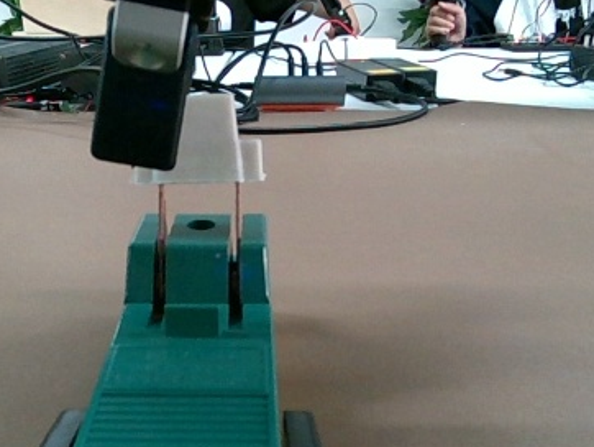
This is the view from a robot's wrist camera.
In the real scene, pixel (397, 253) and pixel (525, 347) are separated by 88 mm, point to point.
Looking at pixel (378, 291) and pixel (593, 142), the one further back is pixel (593, 142).
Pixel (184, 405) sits 143 mm from the camera.
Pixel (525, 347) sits 228 mm from the camera.
